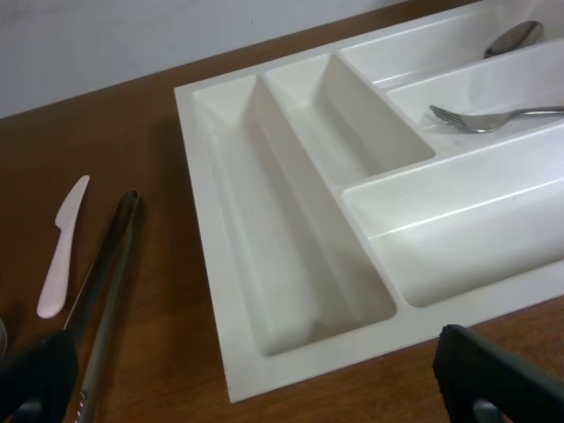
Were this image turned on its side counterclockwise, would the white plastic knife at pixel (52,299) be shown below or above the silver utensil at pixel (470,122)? Below.
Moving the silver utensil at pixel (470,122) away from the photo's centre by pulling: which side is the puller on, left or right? Right.
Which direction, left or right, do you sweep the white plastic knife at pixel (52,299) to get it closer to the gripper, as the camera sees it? Right.
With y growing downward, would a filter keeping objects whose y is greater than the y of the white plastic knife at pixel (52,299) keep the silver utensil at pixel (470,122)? No.
